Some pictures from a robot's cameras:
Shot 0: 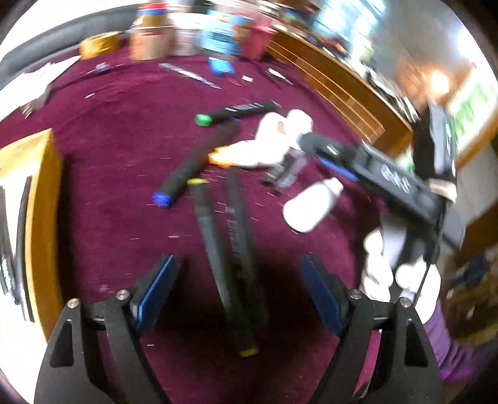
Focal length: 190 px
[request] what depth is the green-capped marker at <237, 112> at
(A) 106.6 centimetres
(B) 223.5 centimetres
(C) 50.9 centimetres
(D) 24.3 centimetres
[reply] D
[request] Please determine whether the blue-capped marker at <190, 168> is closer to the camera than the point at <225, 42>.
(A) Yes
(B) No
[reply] A
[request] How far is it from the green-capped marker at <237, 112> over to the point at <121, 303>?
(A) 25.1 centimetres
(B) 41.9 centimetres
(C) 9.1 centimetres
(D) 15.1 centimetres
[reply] A
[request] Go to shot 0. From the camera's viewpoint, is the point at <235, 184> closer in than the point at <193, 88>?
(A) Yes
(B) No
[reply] A
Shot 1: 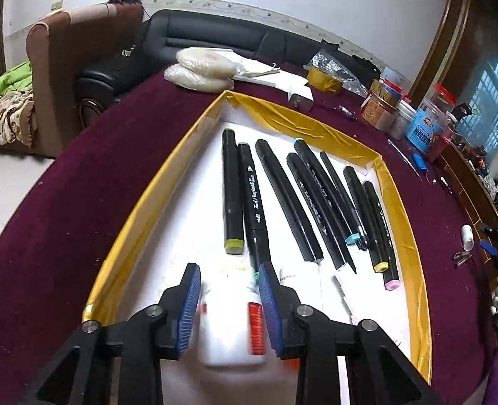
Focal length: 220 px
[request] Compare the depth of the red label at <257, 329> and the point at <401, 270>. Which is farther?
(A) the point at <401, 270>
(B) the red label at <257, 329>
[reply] A
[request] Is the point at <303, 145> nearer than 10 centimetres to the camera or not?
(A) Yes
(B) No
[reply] B
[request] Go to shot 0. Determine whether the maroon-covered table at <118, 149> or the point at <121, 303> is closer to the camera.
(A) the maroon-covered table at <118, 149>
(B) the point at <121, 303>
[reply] B
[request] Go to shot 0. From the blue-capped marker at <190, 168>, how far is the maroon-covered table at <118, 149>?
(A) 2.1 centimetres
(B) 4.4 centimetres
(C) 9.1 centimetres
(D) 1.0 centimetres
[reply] C
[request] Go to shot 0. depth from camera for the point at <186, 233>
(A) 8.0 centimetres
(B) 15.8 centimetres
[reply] B
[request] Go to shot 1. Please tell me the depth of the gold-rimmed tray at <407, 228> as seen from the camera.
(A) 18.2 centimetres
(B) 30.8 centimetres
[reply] A
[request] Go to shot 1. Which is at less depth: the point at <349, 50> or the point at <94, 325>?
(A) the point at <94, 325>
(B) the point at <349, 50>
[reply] A
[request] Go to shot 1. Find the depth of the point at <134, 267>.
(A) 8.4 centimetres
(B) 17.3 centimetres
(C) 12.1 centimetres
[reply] C
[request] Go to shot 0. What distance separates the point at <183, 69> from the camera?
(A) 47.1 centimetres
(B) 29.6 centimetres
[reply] B
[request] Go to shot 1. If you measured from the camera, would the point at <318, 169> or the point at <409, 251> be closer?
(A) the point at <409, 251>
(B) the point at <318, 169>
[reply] A
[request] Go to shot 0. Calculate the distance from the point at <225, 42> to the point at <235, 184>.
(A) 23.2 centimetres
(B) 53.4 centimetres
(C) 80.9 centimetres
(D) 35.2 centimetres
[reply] D
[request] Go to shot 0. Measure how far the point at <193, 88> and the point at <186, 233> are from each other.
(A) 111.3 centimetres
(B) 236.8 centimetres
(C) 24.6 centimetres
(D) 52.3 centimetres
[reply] C
